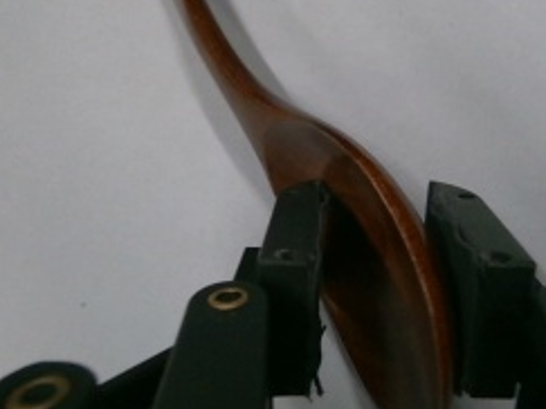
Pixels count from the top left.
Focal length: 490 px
From the lens, the spot at (84, 131) is about 132mm away.
The spot at (210, 142) has a depth from the camera of 124mm.
A straight line from the spot at (459, 16) to the spot at (210, 142) would be 71mm long.
From where the picture was taken, the spot at (459, 16) is about 119mm away.
Measured from the camera, the spot at (198, 19) sits behind the spot at (511, 198) by 26mm.
Relative to the camera, the spot at (486, 115) sits at a depth of 110mm.
The spot at (115, 369) lies at roughly 111mm from the camera.
